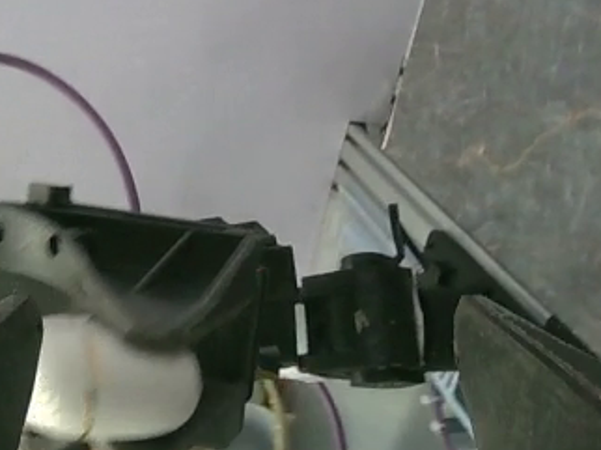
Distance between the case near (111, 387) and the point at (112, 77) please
approx 575 mm
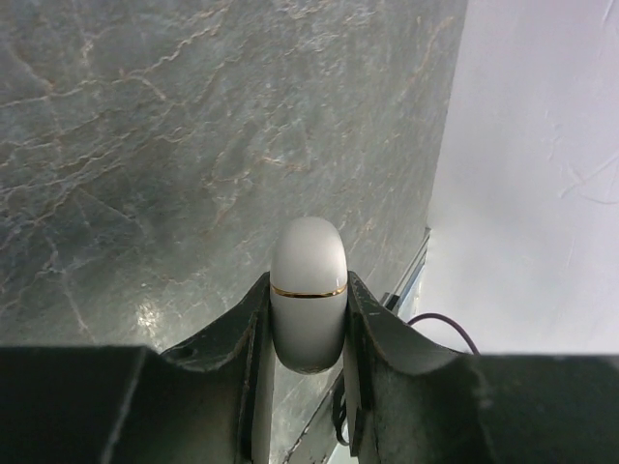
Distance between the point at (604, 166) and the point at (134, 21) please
approx 630 mm
